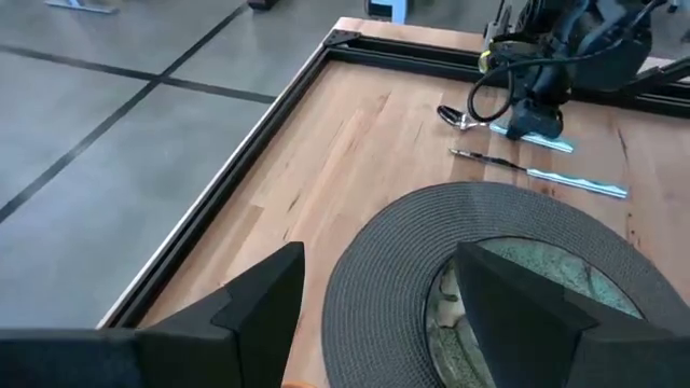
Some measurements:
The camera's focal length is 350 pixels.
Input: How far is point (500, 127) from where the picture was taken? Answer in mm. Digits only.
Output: 545
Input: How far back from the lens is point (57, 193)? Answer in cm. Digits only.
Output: 155.4
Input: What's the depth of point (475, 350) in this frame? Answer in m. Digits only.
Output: 0.331
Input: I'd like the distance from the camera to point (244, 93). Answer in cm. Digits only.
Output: 196.7
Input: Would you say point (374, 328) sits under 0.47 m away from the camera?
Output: yes
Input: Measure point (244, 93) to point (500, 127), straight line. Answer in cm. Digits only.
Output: 171.1
